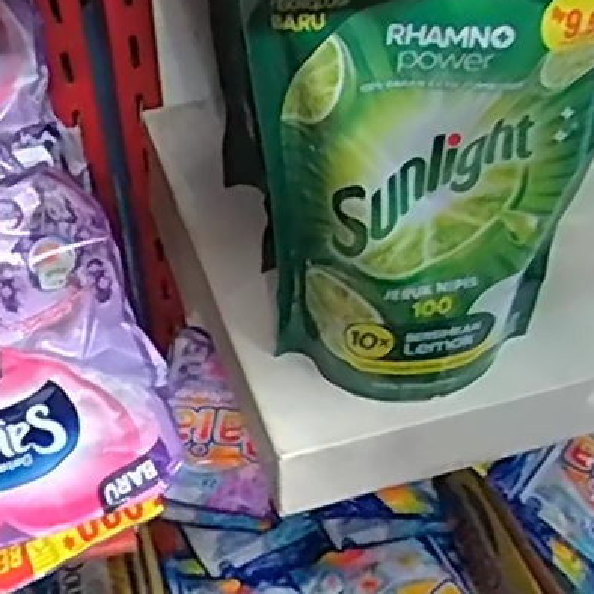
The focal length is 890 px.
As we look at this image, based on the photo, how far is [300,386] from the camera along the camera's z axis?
16.98 inches

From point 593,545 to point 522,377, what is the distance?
0.833ft

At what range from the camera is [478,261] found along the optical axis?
0.380m

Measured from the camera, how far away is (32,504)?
1.103ft

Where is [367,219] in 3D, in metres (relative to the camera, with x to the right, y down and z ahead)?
(0.027, -0.030, 0.352)

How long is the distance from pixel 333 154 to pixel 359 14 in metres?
0.052

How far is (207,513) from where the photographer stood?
63.6 centimetres

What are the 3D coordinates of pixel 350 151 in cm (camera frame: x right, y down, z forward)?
(2.0, -5.4, 33.5)

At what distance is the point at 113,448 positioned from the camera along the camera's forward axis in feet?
1.162

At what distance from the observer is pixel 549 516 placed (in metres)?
0.638

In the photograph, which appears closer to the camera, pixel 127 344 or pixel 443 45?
pixel 443 45

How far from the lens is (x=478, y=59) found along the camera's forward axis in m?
0.325

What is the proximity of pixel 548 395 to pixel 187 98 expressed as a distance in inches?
12.02

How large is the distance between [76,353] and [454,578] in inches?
15.05

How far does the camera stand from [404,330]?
392 millimetres

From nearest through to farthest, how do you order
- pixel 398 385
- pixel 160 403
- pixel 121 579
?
1. pixel 160 403
2. pixel 398 385
3. pixel 121 579

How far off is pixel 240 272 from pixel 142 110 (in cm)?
18.1

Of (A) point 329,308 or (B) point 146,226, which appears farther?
(B) point 146,226

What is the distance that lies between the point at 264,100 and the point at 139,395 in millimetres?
130

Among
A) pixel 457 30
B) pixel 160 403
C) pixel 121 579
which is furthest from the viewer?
pixel 121 579

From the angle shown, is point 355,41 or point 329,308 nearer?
point 355,41

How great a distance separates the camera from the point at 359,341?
1.311 feet

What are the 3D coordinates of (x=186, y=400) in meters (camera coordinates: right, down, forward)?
(-0.086, 0.080, 0.682)
